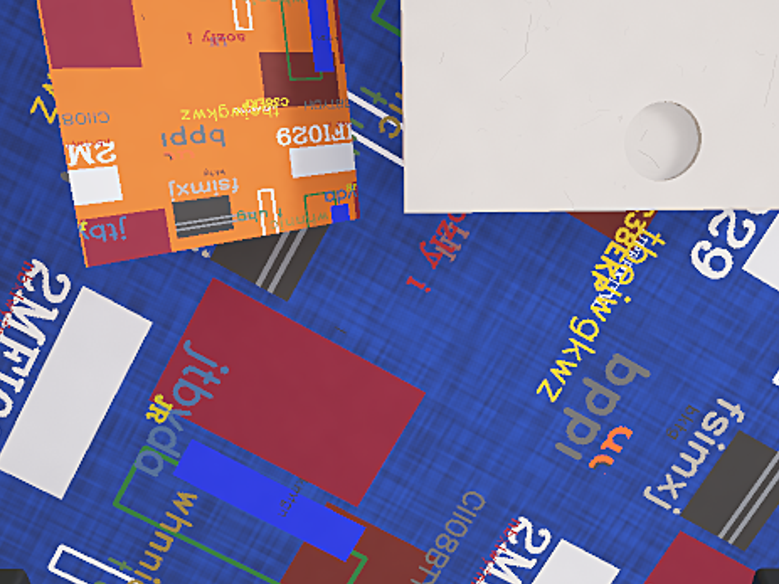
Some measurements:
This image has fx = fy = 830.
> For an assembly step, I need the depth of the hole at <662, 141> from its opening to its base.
~0.3 cm
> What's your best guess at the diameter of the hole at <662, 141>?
~2.5 cm
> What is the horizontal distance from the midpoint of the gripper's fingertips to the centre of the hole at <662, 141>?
~10.4 cm
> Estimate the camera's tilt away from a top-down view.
~11°
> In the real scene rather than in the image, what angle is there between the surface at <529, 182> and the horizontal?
~0°
